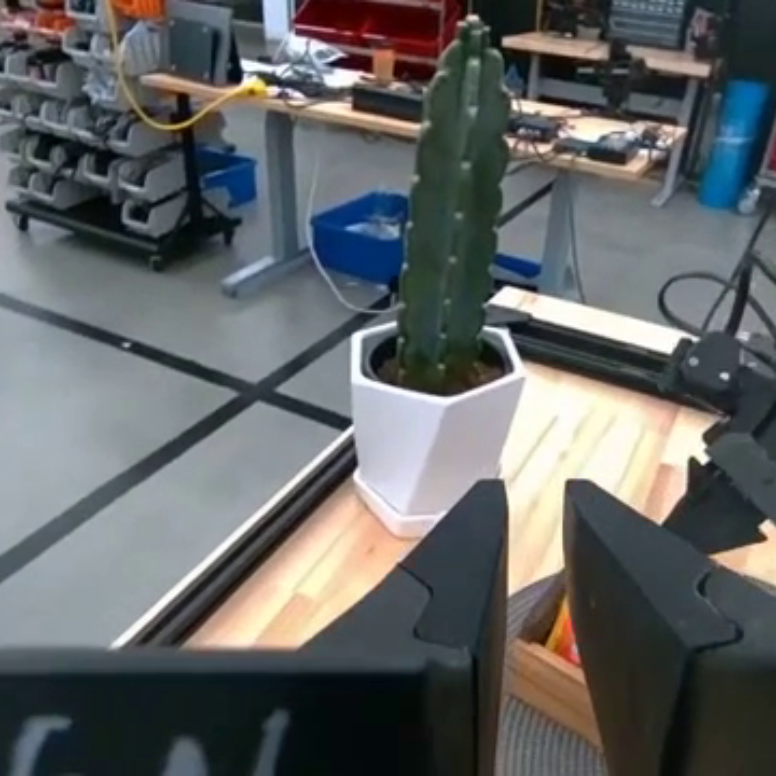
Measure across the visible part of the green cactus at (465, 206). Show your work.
Real size ~ 5.8 cm
Endpoints: (411, 200), (498, 211)
Size in pixels = sqrt((498 - 411)**2 + (211 - 200)**2) = 88 px
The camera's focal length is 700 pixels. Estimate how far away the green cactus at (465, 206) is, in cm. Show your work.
Depth = focal length * real size / size in pixels = 700 * 5.8 / 88 = 46.1 cm
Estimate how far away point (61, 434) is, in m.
1.97
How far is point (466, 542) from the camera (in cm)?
8.2
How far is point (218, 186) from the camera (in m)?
3.28
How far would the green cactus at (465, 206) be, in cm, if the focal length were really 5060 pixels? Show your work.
Depth = focal length * real size / size in pixels = 5060 * 5.8 / 88 = 333.5 cm
